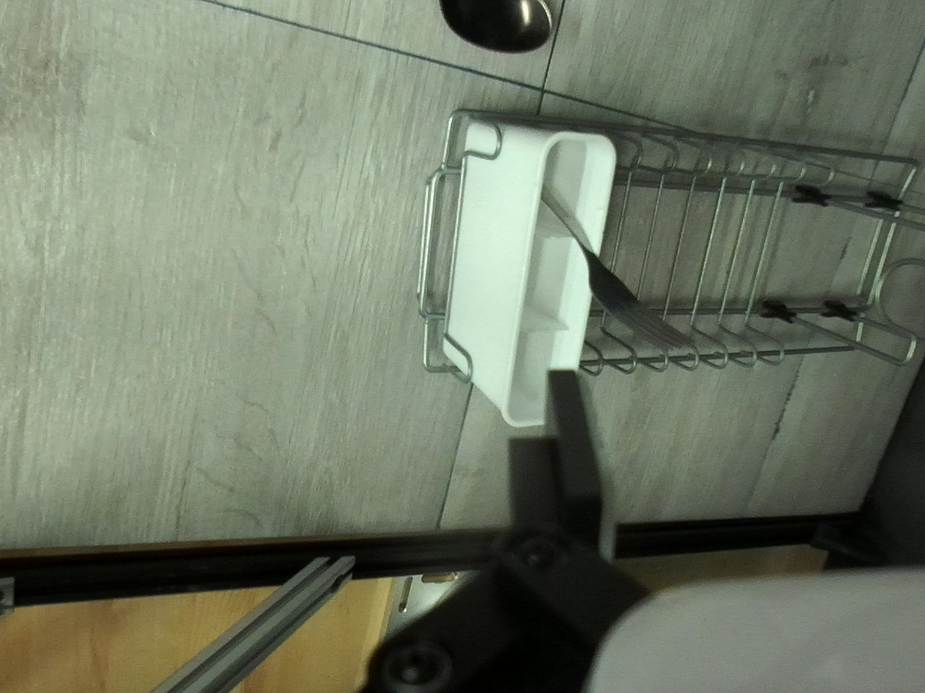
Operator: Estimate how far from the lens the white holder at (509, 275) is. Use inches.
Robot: 16.1 in
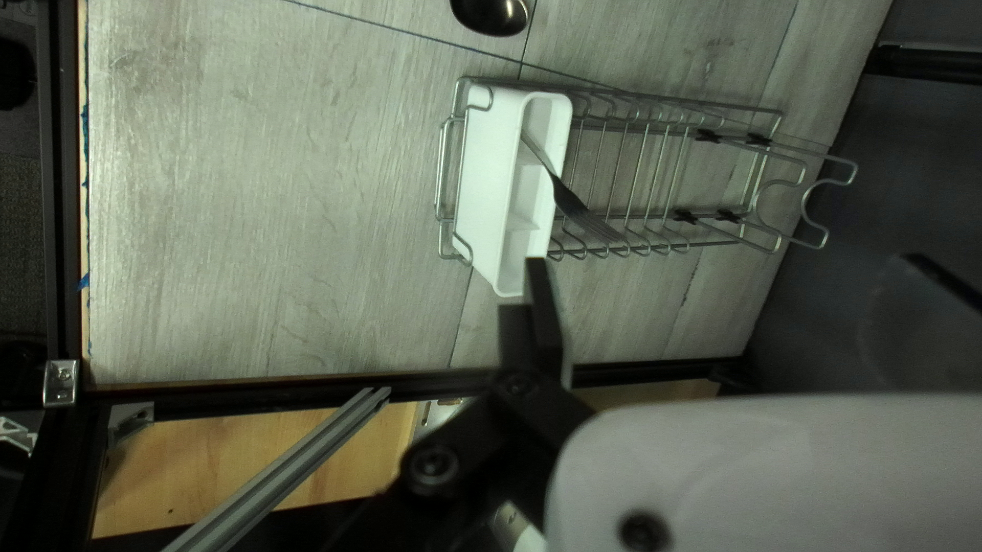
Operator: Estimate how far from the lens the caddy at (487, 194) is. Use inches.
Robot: 16.9 in
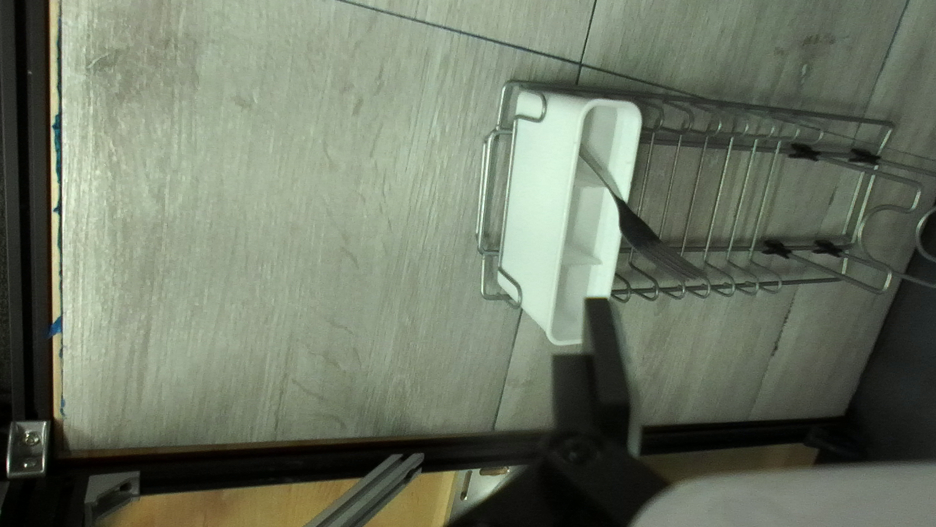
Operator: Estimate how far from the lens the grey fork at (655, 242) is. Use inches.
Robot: 15.9 in
